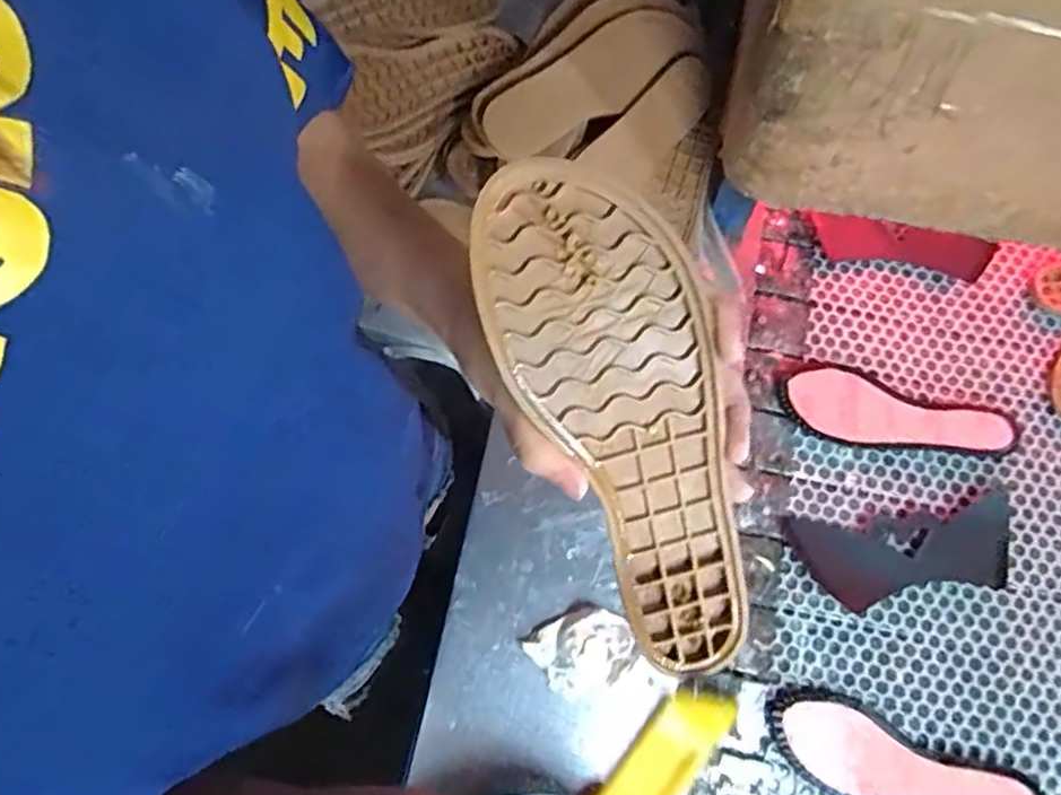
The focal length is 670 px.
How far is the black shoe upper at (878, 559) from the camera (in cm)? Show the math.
Edges: (787, 542), (1010, 512)
True span ≈ 21.8 cm
Apparent span = √((1010 − 787)² + (542 − 512)²) = 225 px
Depth = focal length × true span ÷ apparent span = 670 × 21.8 ÷ 225 = 64.9 cm
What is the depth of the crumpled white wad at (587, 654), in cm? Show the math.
Edges: (543, 673), (629, 626)
True span ≈ 8.7 cm
Apparent span = √((629 − 543)² + (673 − 626)²) = 98 px
Depth = focal length × true span ÷ apparent span = 670 × 8.7 ÷ 98 = 59.5 cm
